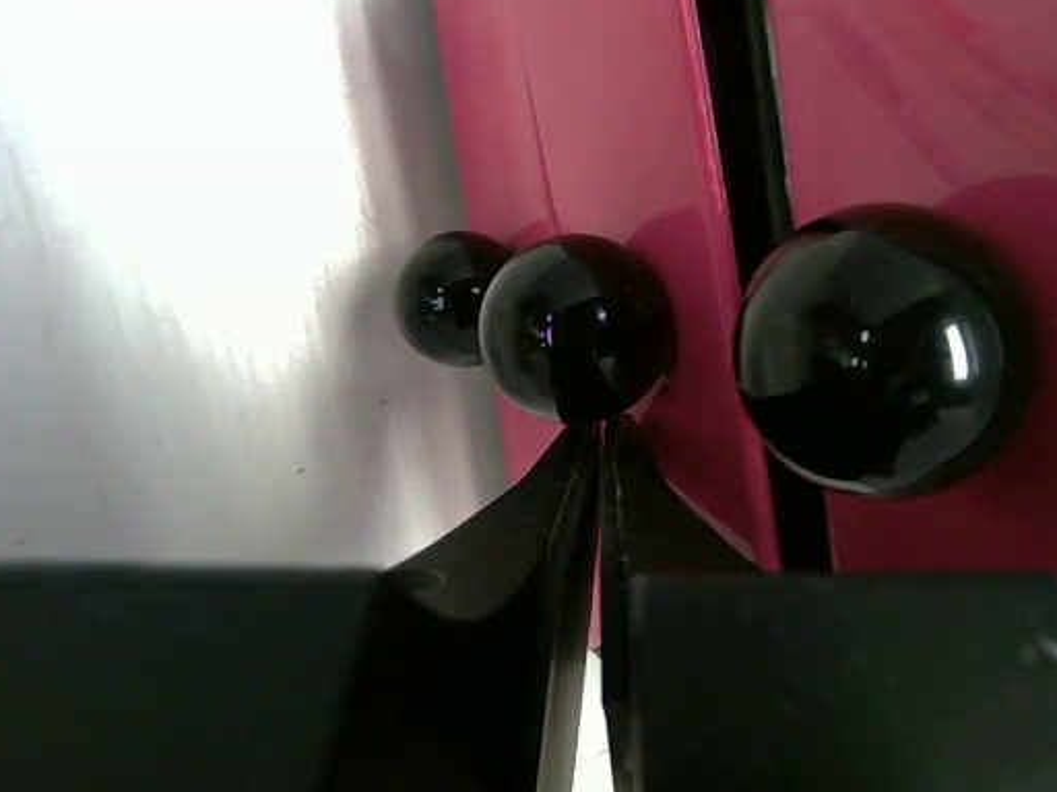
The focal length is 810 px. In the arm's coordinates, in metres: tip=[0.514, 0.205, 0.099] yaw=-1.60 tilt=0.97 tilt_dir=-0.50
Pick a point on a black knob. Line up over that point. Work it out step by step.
Black knob: at (886, 341)
Spot straight below the gripper: (602, 432)
Error right in the image ≈ -0.016 m (as if seen from straight overhead; perspective puts the point's pixel right of the landing spot)
Error up in the image ≈ 0.021 m
Image right, in the arm's axes = (cos(yaw), sin(yaw)) = (cos(-1.60), sin(-1.60)) = (-0.029, -1.000)
Image up, in the arm's axes = (-sin(yaw), cos(yaw)) = (1.000, -0.029)
Move = error right * image right + error up * image up = -0.016 * (-0.029, -1.000) + 0.021 * (1.000, -0.029) = (0.021, 0.015) m
Target = tip + move = (0.514, 0.205) + (0.021, 0.015) = (0.535, 0.220) m
Length of the move = sqrt(0.021^2 + 0.015^2) = 0.026 m
Lined up before the move (within 0.02 m)? 0.026 >= 0.02, so no
